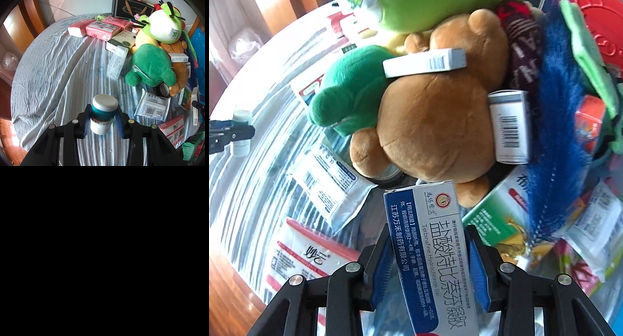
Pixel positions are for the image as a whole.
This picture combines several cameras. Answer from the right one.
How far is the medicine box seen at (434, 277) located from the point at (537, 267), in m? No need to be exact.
0.16
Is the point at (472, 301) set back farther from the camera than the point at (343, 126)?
no
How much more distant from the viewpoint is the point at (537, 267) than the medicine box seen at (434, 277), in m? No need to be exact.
0.08
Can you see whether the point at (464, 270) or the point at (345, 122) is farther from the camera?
point at (345, 122)
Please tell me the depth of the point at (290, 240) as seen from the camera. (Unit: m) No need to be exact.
0.18
